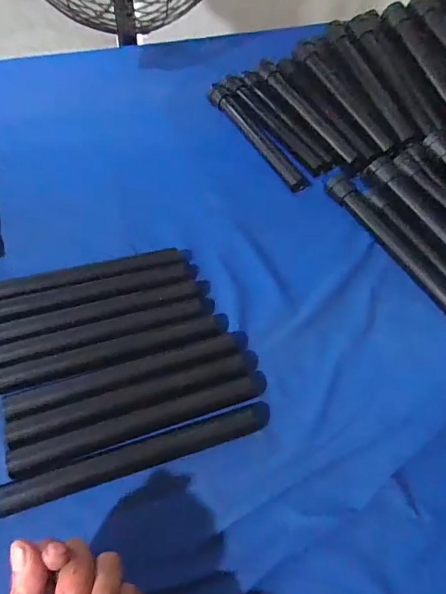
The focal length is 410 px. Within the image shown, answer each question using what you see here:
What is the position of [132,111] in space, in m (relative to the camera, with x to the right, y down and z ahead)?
(-0.160, -0.330, 0.731)

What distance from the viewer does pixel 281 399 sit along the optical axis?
1.342 ft

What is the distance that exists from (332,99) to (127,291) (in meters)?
0.438

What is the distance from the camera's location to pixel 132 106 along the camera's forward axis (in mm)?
735

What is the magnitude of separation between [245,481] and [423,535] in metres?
0.157

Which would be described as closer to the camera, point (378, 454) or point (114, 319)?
point (378, 454)

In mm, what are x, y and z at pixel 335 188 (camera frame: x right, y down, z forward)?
(158, -151, 576)

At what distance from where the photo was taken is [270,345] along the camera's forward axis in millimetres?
447

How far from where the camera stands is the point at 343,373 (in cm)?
43.1

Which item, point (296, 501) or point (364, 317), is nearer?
point (296, 501)

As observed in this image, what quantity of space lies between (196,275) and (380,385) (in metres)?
0.236

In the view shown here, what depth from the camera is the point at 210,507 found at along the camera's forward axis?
34.9 centimetres

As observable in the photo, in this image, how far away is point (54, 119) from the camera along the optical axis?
67.8cm

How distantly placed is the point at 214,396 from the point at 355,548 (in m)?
0.173

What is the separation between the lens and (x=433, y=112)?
62.3cm

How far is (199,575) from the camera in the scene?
32.0 cm

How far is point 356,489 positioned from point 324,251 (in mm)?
283

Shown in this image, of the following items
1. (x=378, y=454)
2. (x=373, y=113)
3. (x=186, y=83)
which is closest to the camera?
(x=378, y=454)

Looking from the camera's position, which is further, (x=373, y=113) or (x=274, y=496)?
(x=373, y=113)

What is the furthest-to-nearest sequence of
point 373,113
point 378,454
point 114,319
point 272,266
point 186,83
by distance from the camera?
point 186,83 → point 373,113 → point 272,266 → point 114,319 → point 378,454

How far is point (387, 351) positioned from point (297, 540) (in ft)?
0.713

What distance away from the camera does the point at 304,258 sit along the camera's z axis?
0.522 metres

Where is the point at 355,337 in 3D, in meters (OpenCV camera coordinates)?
(0.147, 0.046, 0.458)
